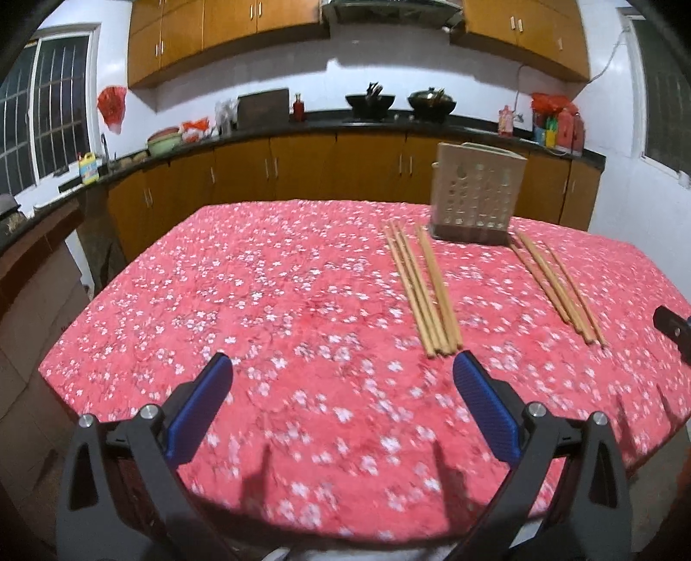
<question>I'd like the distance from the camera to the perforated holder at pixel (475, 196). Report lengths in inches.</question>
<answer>12.9 in</answer>
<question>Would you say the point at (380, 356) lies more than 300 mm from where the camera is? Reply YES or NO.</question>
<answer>NO</answer>
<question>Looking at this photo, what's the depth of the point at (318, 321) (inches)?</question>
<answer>9.4 in</answer>
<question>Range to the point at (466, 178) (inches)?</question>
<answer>12.3 in</answer>
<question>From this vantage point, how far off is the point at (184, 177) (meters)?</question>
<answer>1.421 m</answer>
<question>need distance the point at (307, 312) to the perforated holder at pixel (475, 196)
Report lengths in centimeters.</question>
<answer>27.6 cm</answer>
